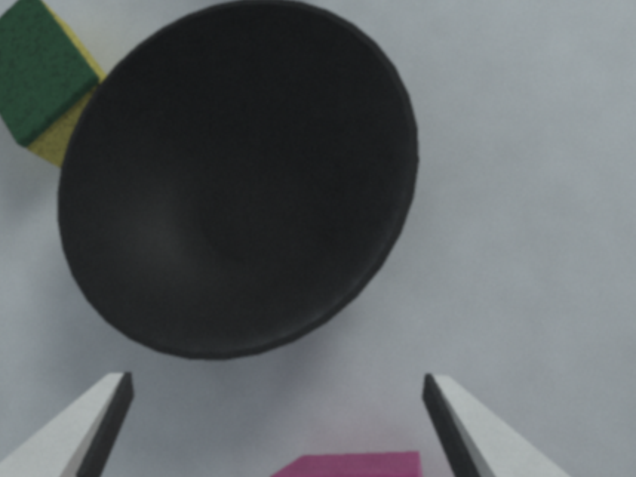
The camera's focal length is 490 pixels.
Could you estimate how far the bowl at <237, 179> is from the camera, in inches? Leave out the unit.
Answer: 9.7
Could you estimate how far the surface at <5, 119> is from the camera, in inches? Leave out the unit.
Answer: 9.8
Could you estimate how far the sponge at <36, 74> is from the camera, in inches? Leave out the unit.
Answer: 9.9
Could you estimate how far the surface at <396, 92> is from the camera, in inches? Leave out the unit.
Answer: 7.5
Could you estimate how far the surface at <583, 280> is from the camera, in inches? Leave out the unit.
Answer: 8.2
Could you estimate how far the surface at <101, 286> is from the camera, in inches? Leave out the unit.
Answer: 7.9
